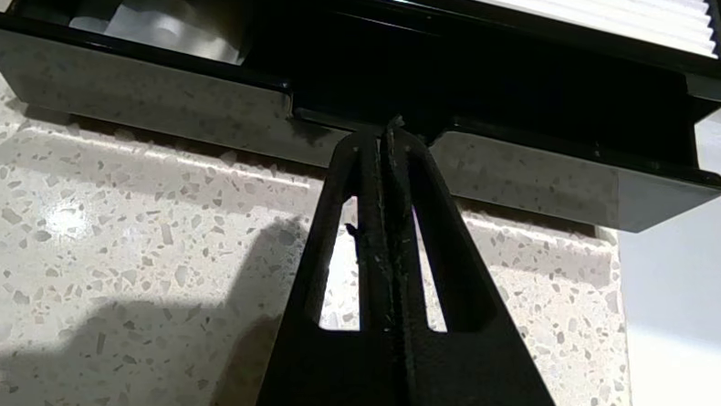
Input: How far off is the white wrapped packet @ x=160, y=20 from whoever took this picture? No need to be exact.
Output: 7 in
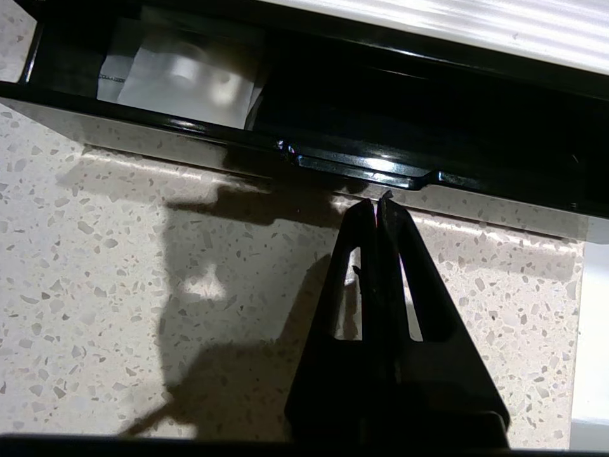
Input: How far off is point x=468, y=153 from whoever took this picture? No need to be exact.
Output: 6 in
